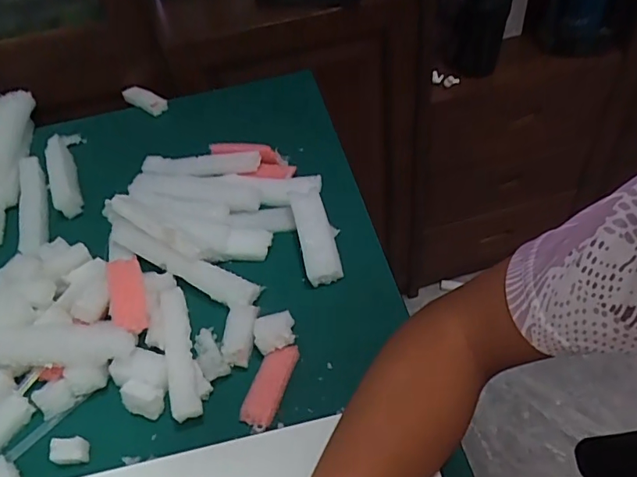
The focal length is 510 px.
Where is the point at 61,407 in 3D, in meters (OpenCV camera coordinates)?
(-0.208, 0.137, 0.414)

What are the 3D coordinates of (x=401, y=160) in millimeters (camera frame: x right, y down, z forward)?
(163, -154, 1002)

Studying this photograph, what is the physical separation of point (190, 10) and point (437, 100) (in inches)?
16.36

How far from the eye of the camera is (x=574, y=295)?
0.934 ft

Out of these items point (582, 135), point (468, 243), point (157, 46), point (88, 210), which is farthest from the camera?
point (468, 243)

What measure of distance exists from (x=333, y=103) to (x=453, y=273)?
56.6cm

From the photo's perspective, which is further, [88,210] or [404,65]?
[404,65]

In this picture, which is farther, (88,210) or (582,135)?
(582,135)

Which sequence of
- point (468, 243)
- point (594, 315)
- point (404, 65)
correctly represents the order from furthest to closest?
point (468, 243), point (404, 65), point (594, 315)

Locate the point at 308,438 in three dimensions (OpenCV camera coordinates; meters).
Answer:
(-0.007, 0.150, 0.383)

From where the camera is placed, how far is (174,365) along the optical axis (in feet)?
1.356

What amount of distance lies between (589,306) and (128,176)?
0.487m

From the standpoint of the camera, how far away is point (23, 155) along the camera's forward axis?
24.28 inches

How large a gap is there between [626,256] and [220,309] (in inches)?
12.86

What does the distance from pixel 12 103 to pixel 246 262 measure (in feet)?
1.374

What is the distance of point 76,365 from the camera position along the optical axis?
0.415 metres

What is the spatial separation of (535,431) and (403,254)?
45.7 cm

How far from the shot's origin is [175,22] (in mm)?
774

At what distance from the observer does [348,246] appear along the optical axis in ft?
1.662

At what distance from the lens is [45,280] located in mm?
467

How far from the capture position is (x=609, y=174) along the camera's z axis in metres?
1.080

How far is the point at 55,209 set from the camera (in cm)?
56.3

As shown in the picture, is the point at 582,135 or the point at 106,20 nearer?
the point at 106,20
